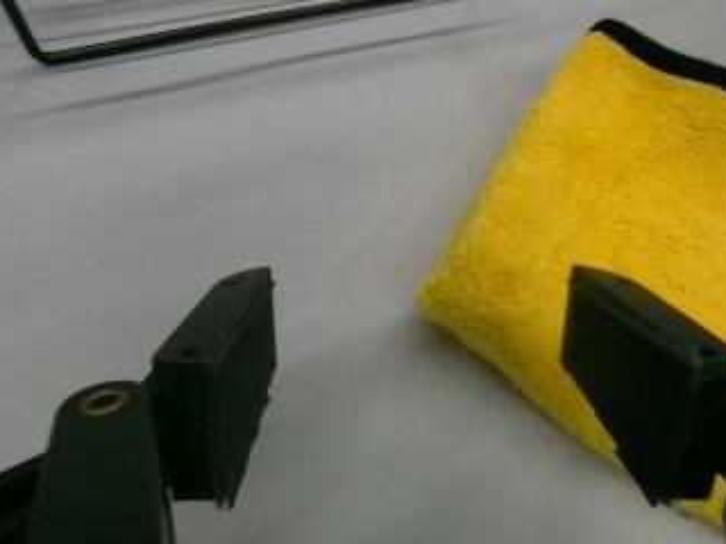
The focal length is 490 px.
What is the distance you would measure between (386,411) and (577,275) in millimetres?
62

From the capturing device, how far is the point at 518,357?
13.5 centimetres

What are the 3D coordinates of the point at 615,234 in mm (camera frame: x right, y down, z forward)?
(87, -13, 167)

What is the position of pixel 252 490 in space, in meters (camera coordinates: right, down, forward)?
(-0.026, 0.052, 0.117)

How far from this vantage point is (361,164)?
0.176 m

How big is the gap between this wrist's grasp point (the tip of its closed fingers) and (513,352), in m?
0.040

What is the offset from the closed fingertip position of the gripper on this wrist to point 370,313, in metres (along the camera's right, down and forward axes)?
(-0.008, 0.005, 0.033)

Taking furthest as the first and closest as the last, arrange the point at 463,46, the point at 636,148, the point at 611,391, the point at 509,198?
1. the point at 463,46
2. the point at 636,148
3. the point at 509,198
4. the point at 611,391

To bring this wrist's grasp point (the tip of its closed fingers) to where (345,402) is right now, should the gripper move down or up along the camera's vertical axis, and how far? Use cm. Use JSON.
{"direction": "down", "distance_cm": 2.7}

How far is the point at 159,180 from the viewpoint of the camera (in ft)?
0.525

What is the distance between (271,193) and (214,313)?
0.090 meters

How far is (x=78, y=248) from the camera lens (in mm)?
143

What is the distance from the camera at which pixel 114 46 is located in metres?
0.186

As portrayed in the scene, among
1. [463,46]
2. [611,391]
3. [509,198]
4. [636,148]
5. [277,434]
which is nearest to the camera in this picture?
[611,391]

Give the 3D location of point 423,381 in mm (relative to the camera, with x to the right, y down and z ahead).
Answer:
(17, 31, 137)

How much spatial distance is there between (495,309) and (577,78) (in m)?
0.108

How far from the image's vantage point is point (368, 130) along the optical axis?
18.6 cm

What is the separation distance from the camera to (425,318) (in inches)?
5.80

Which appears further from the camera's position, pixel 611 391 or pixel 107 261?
pixel 107 261

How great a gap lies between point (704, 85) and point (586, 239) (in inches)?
3.38

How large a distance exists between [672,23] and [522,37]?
0.098m

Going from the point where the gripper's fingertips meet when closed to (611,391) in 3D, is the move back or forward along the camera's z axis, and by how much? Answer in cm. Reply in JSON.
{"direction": "back", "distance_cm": 3.0}

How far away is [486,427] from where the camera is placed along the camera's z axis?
0.437 ft

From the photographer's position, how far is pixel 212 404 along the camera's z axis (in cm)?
6.7

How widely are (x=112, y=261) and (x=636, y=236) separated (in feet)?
0.555

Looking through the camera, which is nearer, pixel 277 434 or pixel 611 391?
pixel 611 391

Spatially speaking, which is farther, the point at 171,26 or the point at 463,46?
the point at 463,46
